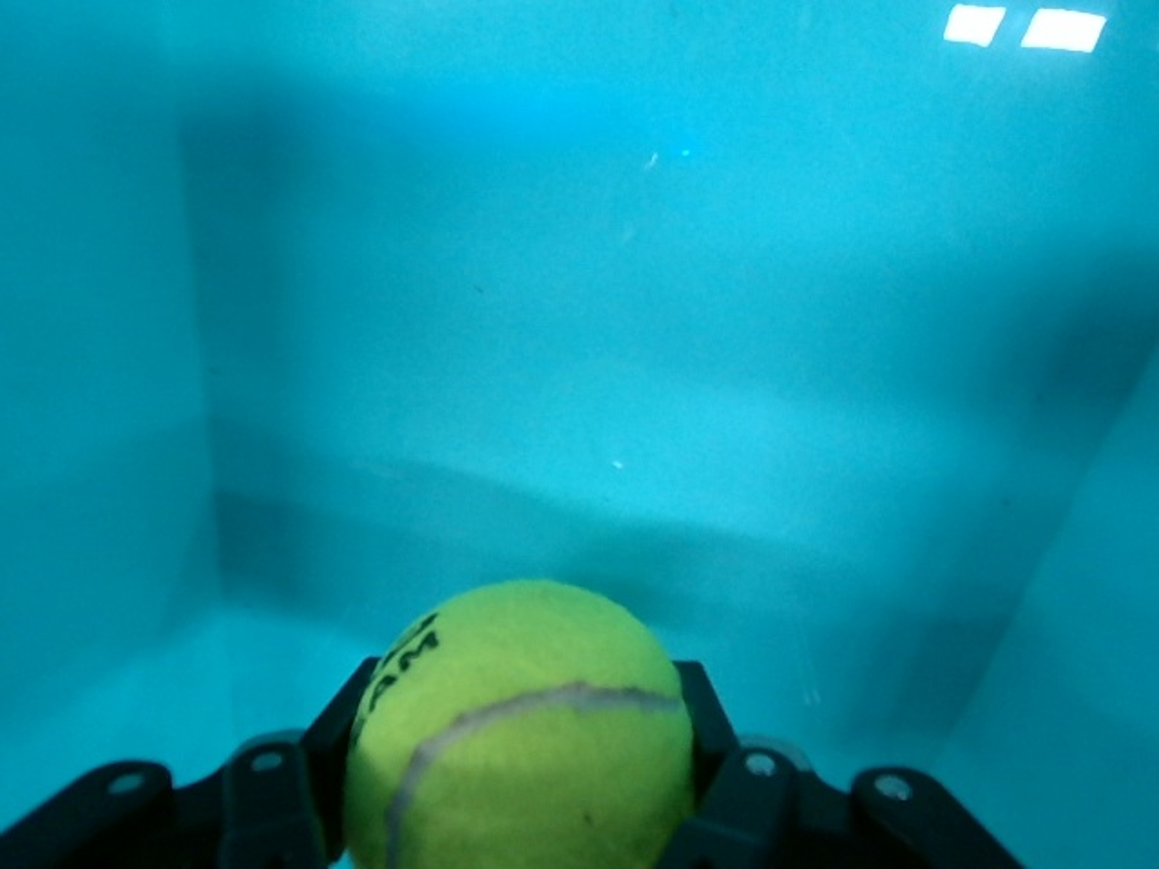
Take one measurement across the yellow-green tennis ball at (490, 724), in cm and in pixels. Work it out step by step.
True size ≈ 5.8 cm
Edges: (355, 724), (690, 724)
Apparent size = 690 - 355 = 335 px
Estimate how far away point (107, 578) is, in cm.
20.3
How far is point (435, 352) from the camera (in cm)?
18.4
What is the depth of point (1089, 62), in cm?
13.9
